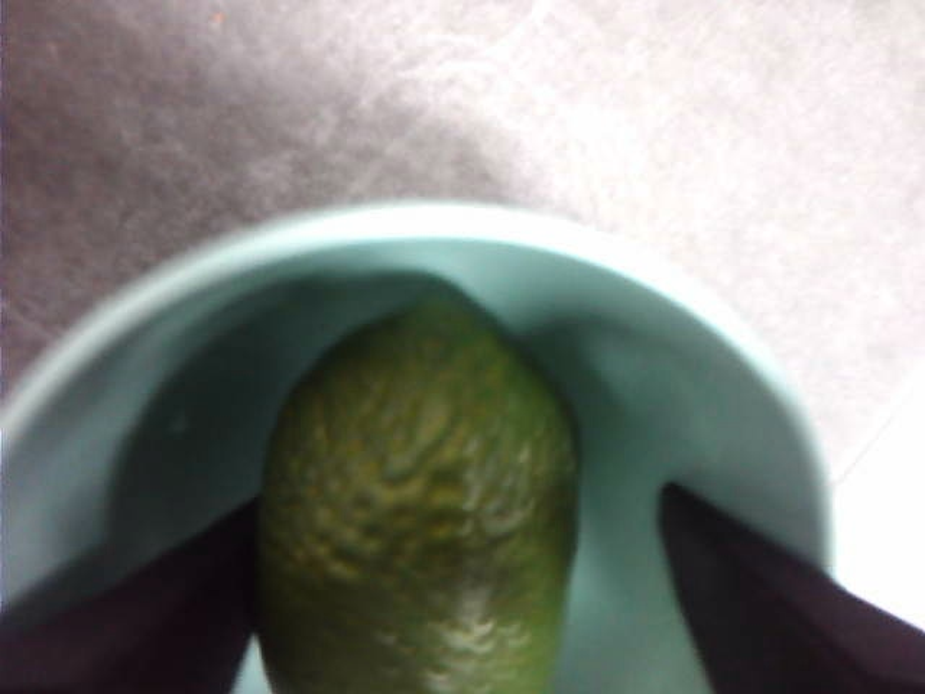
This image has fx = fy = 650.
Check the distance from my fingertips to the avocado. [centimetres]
4 centimeters
